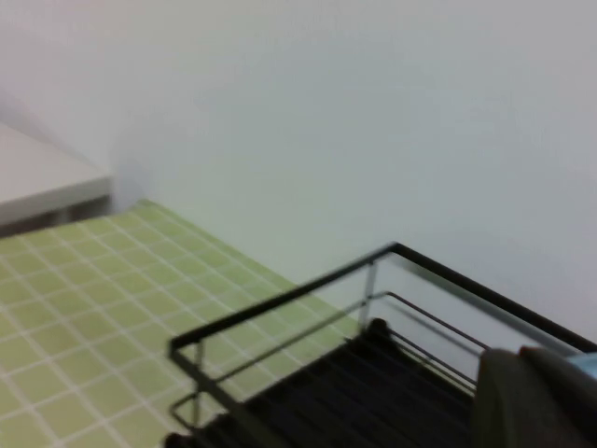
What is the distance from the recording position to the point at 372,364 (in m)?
0.548

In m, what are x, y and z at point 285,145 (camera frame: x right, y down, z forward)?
(-0.013, -0.104, 0.644)

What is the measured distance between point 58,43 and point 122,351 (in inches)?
21.53

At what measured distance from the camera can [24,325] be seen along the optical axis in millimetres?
552

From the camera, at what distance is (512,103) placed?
464 millimetres

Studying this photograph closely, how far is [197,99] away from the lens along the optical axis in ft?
2.330

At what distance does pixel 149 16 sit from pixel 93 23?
123 millimetres

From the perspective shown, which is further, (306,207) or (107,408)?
(306,207)

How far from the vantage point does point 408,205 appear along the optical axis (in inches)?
22.39

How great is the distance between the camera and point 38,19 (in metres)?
0.863

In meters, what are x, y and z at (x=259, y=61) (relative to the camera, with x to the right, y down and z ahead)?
(-0.041, -0.193, 0.624)

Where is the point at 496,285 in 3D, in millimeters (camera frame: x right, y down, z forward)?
(188, 46, 537)

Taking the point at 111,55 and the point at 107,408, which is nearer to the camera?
the point at 107,408

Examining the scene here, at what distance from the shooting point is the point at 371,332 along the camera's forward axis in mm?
586

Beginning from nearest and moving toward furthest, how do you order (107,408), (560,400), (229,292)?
(560,400), (107,408), (229,292)

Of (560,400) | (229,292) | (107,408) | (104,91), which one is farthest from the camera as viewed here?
(104,91)

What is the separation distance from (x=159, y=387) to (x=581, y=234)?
1.241 ft

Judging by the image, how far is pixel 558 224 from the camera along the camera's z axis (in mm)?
478

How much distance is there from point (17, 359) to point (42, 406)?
0.221ft

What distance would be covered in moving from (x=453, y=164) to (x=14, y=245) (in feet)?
1.653

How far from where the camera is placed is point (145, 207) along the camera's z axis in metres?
0.776

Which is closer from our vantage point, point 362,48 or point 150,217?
point 362,48

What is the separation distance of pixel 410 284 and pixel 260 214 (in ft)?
0.699
